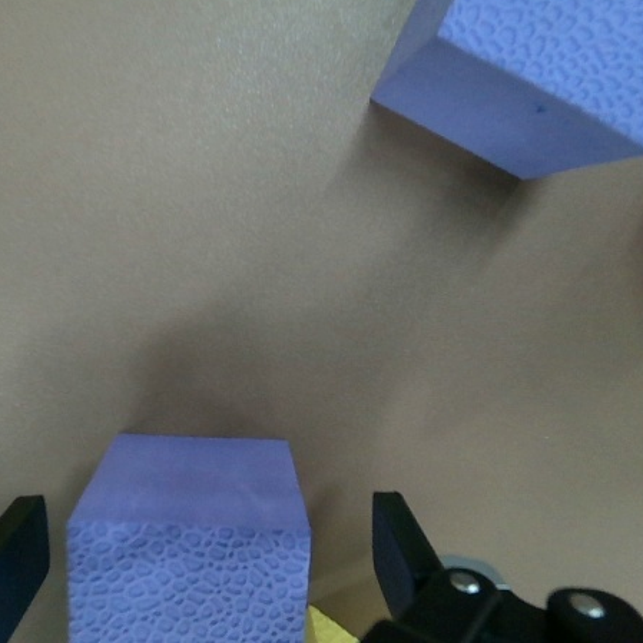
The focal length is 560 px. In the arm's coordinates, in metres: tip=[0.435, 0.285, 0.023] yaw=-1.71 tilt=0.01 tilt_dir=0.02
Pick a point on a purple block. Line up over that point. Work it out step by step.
Purple block: at (191, 529)
Spot straight below the gripper: (210, 503)
Error right in the image ≈ -0.003 m
Error up in the image ≈ 0.008 m (measured in the arm's xy plane; from this camera angle, the point appears below the landing spot)
Image right, in the arm's axes = (cos(yaw), sin(yaw)) = (cos(-1.71), sin(-1.71)) = (-0.139, -0.990)
Image up, in the arm's axes = (-sin(yaw), cos(yaw)) = (0.990, -0.139)
Move = error right * image right + error up * image up = -0.003 * (-0.139, -0.990) + 0.008 * (0.990, -0.139) = (0.008, 0.002) m
Target = tip + move = (0.435, 0.285) + (0.008, 0.002) = (0.443, 0.287) m
Distance to move = sqrt(0.008^2 + 0.002^2) = 0.008 m
Lined up already (within 0.02 m)? 0.008 < 0.02, so yes
